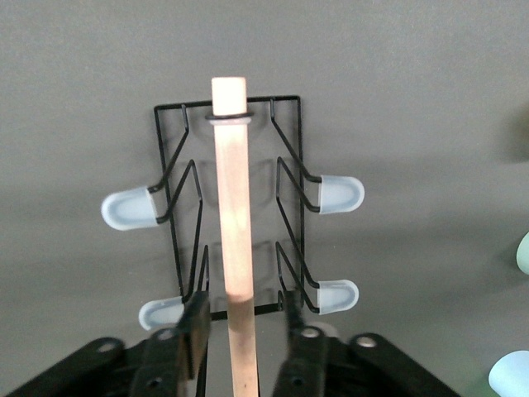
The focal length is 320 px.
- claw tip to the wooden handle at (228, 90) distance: 4.4 in
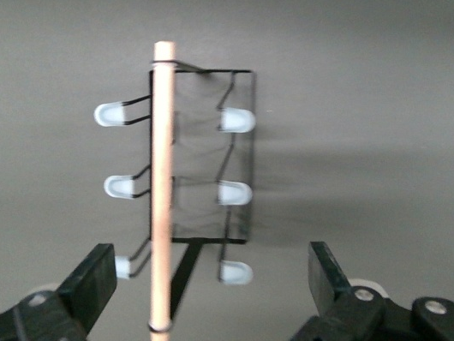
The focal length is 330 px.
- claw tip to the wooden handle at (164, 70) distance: 5.7 in
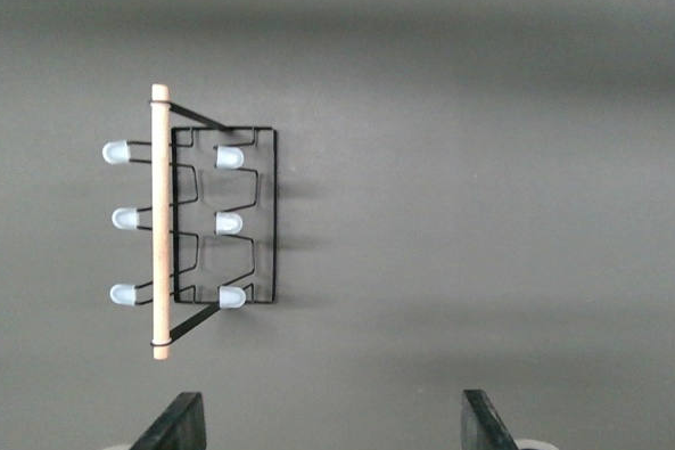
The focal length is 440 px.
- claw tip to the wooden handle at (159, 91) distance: 13.5 in
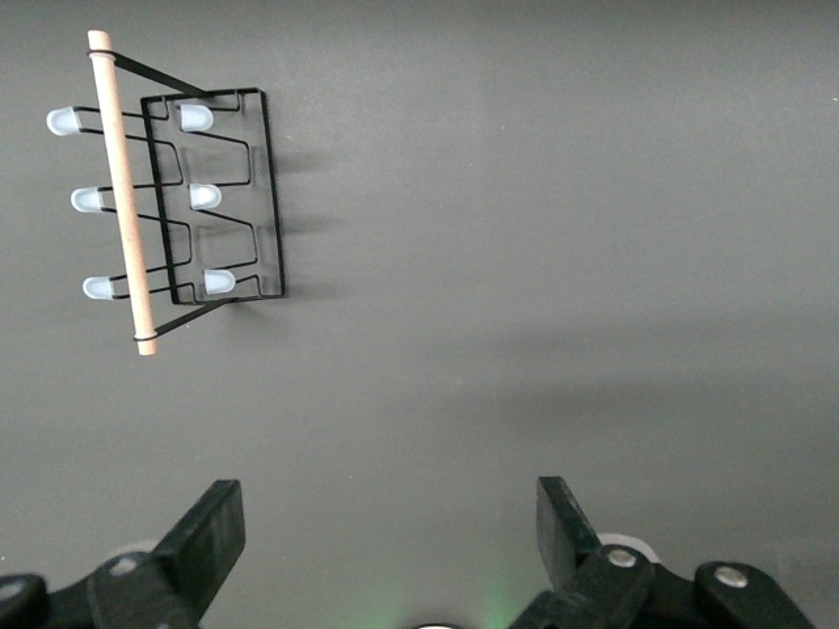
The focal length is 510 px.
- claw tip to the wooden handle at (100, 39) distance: 16.2 in
